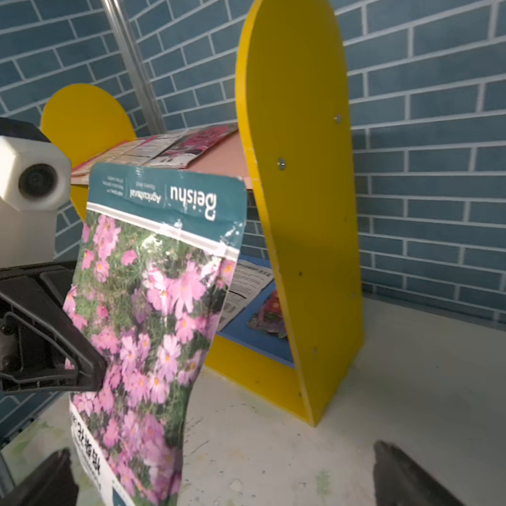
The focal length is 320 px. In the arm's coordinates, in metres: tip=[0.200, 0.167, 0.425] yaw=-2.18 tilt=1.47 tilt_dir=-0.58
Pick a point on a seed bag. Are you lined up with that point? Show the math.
Seed bag: at (164, 226)
Where the gripper would land if lowered straight down: below the picture
Error right in the picture ≈ -0.015 m
Error up in the picture ≈ 0.082 m
Picture right, in the arm's axes = (cos(yaw), sin(yaw)) = (cos(-2.18), sin(-2.18)) = (-0.572, -0.820)
Picture up, in the arm's axes = (-sin(yaw), cos(yaw)) = (0.820, -0.572)
Move = error right * picture right + error up * picture up = -0.015 * (-0.572, -0.820) + 0.082 * (0.820, -0.572) = (0.076, -0.035) m
New position = tip + move = (0.200, 0.167) + (0.076, -0.035) = (0.276, 0.132) m
Length of the move = sqrt(0.076^2 + (-0.035)^2) = 0.084 m
Lined up (within 0.02 m)? 0.084 >= 0.02, so no
